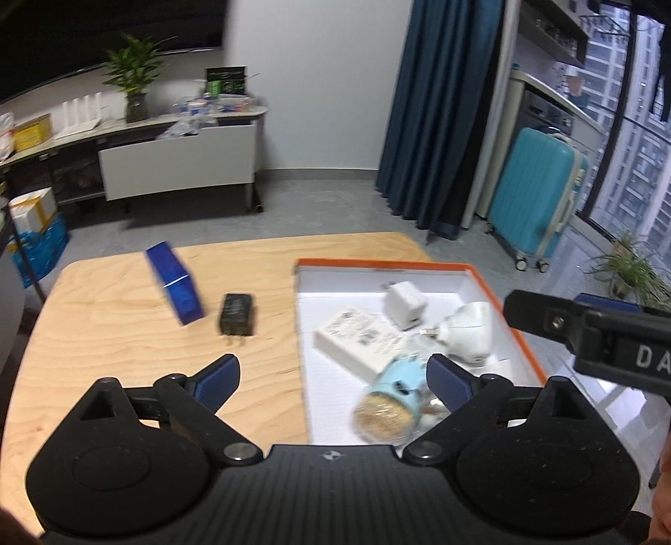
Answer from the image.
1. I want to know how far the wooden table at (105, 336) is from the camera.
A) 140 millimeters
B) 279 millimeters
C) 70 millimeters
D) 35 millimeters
B
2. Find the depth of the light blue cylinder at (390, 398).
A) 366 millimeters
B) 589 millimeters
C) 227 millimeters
C
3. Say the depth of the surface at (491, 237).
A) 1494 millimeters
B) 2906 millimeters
A
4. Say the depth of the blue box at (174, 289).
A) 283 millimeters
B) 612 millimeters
A
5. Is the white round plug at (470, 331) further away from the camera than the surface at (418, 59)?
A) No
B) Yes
A
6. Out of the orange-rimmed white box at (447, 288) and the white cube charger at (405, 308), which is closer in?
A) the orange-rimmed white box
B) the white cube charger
B
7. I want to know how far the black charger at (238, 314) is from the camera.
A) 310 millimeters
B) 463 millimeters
A
